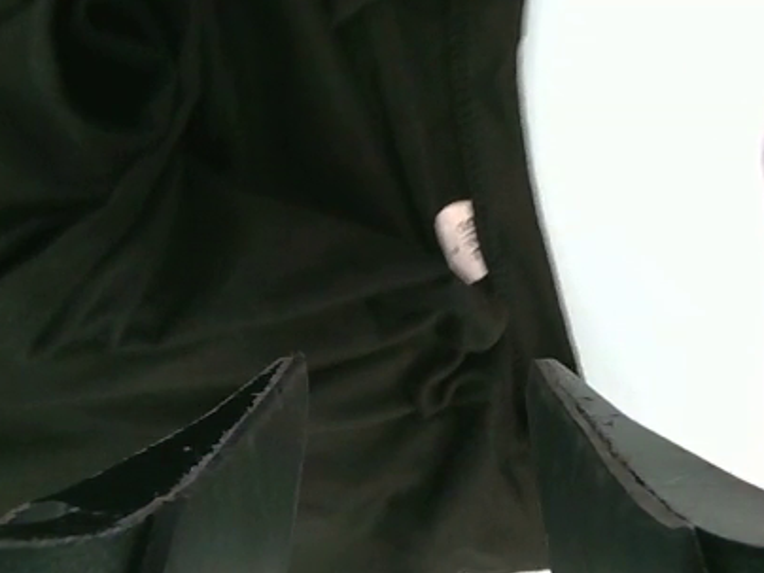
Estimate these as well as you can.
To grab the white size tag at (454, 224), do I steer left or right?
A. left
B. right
B. right
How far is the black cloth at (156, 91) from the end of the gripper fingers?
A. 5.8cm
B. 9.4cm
B. 9.4cm
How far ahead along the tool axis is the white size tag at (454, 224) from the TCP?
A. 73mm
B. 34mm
A. 73mm
